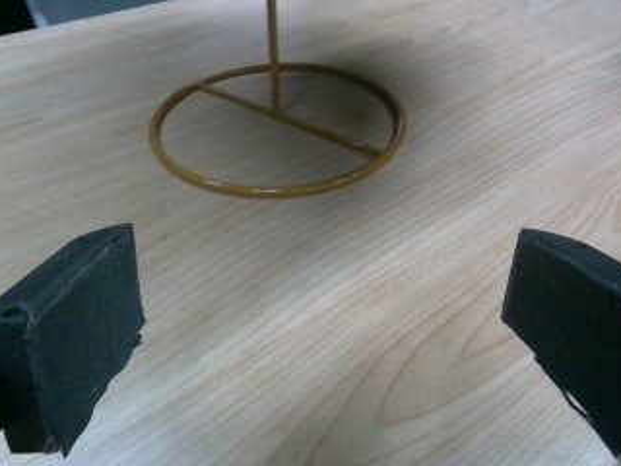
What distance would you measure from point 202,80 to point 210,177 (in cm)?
12.0

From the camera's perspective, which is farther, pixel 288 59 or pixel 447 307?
pixel 288 59

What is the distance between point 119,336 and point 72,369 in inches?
0.60

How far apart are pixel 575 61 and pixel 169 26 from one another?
359 millimetres

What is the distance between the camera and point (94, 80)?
12.56 inches

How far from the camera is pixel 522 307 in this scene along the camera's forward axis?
9.1 cm

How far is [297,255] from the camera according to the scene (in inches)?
7.30

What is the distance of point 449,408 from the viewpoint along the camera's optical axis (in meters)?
0.137

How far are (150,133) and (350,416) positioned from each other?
199 millimetres

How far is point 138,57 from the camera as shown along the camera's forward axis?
1.149 feet

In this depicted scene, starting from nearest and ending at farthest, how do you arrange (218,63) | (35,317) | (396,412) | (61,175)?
1. (35,317)
2. (396,412)
3. (61,175)
4. (218,63)

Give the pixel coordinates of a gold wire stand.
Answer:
(276,133)

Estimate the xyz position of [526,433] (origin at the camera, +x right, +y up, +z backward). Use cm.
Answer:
(6.6, -6.1, -13.2)

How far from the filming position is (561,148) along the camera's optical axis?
248mm

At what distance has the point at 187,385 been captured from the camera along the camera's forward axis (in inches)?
5.53

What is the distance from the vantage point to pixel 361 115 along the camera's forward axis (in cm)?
27.3

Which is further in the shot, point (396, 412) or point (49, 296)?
point (396, 412)

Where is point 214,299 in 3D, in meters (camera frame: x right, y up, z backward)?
(-0.039, -0.027, -0.167)
